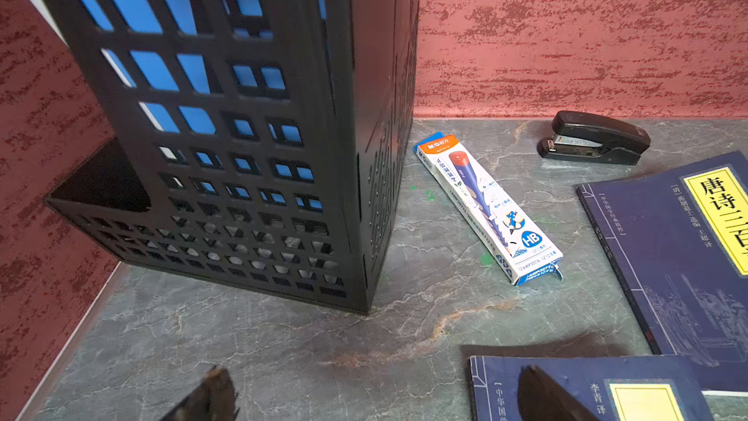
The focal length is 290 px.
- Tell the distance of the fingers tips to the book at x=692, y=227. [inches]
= 13.1
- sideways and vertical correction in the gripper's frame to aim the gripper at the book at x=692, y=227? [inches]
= 11.3 to the right, 1.5 down
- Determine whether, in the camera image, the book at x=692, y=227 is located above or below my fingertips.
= above
